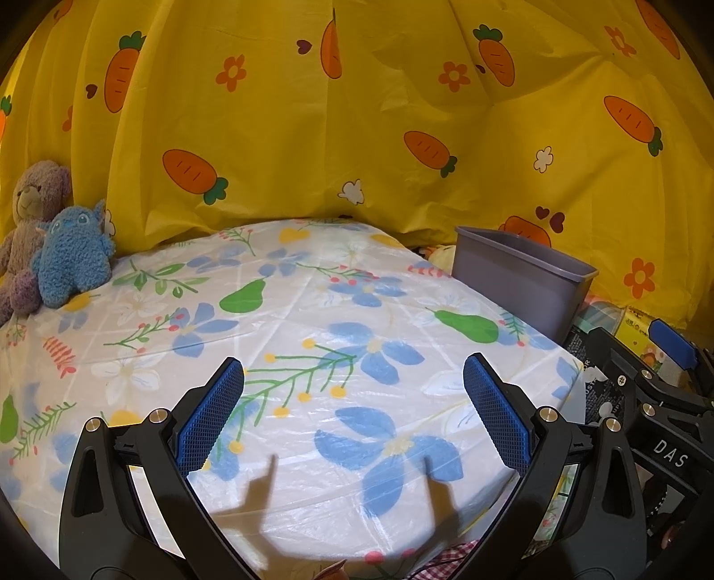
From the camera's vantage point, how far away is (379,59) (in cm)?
48.3

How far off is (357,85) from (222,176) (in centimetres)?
35.5

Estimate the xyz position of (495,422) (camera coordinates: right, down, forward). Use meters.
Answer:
(0.048, 0.047, 0.074)

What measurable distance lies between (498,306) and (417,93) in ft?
1.753

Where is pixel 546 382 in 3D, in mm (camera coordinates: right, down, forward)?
(205, 104, 221)

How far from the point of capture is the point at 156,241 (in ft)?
1.397

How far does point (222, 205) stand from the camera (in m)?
0.524

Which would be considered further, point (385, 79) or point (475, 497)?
point (385, 79)

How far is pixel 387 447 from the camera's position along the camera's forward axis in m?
0.173

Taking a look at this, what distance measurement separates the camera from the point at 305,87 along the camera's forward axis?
0.390 meters

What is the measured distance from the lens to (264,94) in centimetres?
39.9

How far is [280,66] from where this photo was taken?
36.3cm

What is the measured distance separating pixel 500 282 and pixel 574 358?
0.512 feet

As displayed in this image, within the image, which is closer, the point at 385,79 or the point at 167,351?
the point at 167,351

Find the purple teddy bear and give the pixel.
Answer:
(31, 232)

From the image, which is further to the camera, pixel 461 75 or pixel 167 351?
pixel 461 75

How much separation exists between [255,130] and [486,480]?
60.5 cm

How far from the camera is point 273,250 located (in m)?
0.479
